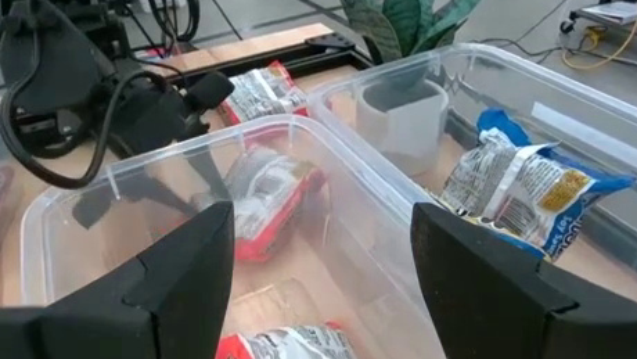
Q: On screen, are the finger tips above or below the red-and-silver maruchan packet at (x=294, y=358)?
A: Above
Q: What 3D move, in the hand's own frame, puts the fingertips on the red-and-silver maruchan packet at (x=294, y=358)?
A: Left: 6 millimeters / down: 97 millimeters / forward: 51 millimeters
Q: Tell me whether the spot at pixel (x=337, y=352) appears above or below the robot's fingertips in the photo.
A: Below
